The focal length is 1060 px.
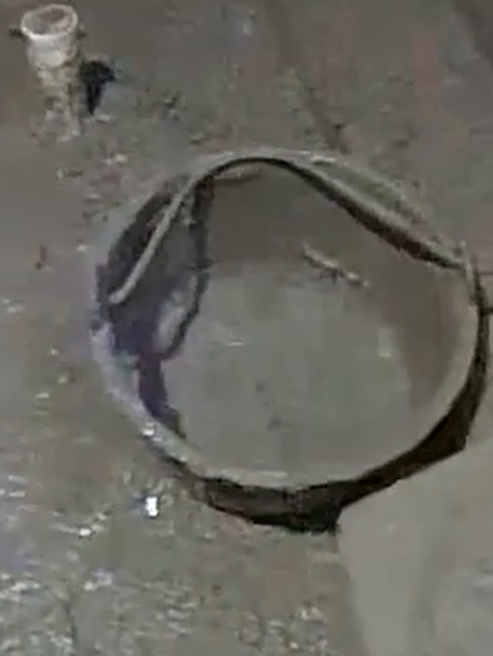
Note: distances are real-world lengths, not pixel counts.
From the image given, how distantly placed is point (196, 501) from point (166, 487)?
0.025 meters

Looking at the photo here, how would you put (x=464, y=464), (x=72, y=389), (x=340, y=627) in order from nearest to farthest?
1. (x=464, y=464)
2. (x=340, y=627)
3. (x=72, y=389)

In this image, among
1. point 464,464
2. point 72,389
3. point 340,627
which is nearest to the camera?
point 464,464

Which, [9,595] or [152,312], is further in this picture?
[152,312]

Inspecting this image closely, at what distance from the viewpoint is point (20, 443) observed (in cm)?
86.2

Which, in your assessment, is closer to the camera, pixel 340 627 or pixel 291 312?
pixel 340 627

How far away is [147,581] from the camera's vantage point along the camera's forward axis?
81.3cm

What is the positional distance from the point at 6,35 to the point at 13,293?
0.939 ft

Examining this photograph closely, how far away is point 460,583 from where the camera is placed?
480 mm

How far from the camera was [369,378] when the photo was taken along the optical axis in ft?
2.873

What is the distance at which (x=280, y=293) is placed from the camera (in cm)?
90.8

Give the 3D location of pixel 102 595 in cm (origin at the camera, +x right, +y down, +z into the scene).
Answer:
(-10.5, 19.3, 81.0)

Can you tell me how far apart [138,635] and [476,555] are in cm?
38.2

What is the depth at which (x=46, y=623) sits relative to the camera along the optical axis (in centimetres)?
80.4

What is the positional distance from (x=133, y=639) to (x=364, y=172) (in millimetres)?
390

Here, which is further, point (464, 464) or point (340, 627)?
point (340, 627)

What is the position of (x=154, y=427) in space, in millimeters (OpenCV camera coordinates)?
(-59, 63, 701)

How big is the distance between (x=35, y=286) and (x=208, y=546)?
0.280 meters

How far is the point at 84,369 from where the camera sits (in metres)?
0.878

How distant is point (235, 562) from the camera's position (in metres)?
0.818

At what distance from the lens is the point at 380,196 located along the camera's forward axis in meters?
0.819

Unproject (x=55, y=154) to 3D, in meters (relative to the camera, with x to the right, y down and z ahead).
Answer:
(-0.187, -0.169, 1.023)
